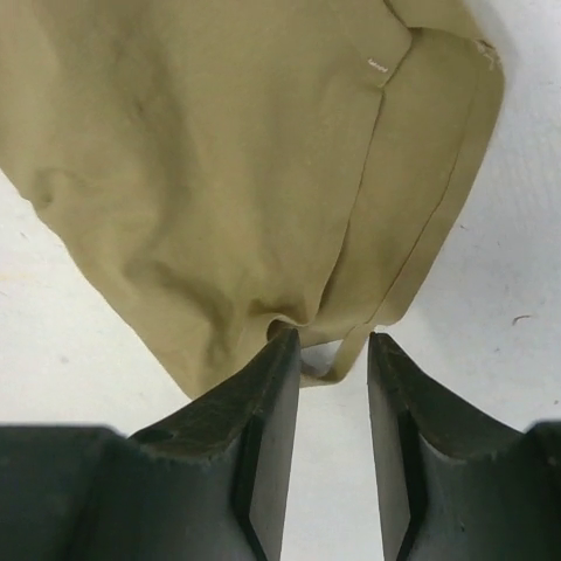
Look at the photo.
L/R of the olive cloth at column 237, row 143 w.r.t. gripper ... Left
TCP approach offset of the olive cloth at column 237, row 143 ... 64 mm
